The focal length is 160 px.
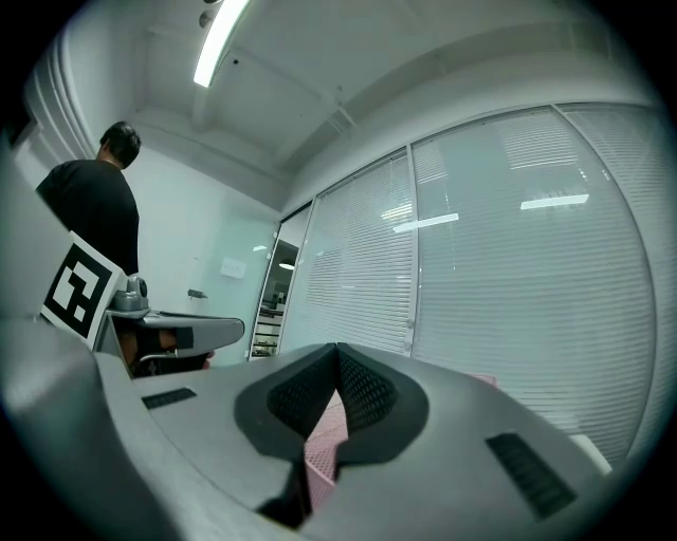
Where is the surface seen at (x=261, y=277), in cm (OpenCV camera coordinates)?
(-102.5, 12.9, 198.9)

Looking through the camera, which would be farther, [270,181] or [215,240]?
[270,181]

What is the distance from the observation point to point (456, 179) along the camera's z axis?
636 mm

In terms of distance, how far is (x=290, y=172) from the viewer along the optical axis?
97.30 inches

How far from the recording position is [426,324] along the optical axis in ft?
1.915

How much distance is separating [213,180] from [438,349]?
2.716 m

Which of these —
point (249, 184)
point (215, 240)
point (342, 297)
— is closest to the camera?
point (342, 297)

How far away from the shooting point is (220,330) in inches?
5.04

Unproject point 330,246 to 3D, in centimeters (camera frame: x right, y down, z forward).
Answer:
(-6.8, -15.8, 119.9)

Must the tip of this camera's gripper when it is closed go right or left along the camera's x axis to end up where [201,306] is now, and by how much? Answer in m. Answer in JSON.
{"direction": "left", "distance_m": 1.537}

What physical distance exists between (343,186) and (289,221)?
114.0 centimetres

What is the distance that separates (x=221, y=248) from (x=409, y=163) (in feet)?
6.785

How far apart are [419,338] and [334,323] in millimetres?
503

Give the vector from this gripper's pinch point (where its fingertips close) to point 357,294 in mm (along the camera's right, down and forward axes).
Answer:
(105, 98, 786)

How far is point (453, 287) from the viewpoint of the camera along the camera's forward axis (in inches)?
21.71

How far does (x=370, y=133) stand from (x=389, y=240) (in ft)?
4.040

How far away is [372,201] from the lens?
40.16 inches

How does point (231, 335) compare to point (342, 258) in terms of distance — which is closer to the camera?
point (231, 335)

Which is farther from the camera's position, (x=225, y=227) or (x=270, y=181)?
(x=270, y=181)

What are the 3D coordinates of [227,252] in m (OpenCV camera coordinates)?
(-1.354, -0.189, 1.711)

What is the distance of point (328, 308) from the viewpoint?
3.335ft

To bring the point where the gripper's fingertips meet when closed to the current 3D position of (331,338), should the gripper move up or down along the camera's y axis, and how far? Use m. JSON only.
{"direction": "down", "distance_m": 0.376}

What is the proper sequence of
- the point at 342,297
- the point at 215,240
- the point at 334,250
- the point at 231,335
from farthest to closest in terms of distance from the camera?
the point at 215,240 → the point at 334,250 → the point at 342,297 → the point at 231,335

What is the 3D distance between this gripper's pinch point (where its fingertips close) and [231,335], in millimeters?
109

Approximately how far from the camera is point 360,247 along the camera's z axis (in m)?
0.981

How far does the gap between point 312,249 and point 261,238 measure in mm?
1082

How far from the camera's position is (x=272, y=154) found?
222.6cm
